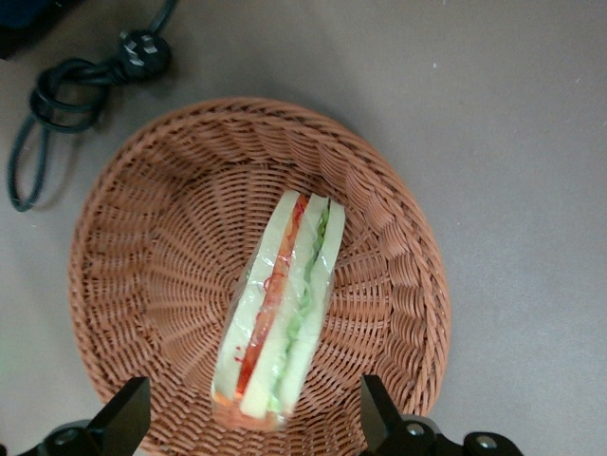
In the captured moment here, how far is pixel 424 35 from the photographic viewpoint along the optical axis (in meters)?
0.259

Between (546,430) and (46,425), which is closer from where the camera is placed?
(546,430)

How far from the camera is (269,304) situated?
0.200 metres

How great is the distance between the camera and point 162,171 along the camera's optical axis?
0.288m

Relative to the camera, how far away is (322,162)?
0.254 meters

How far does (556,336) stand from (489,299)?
50mm

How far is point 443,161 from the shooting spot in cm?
26.4

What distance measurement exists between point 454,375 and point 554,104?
203 mm

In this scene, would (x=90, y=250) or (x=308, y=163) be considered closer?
(x=308, y=163)

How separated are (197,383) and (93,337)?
0.307ft

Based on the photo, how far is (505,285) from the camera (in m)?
0.262

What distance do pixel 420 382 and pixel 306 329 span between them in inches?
3.40

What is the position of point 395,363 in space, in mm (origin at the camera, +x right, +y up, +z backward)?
(63, -92, -258)

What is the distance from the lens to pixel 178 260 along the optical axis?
0.311 metres

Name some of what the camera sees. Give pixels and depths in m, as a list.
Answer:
- sandwich [280, 309]: 0.200 m

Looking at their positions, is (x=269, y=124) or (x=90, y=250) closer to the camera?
(x=269, y=124)

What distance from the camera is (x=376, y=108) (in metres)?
0.273

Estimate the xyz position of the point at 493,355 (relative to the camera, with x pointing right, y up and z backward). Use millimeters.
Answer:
(138, -90, -268)
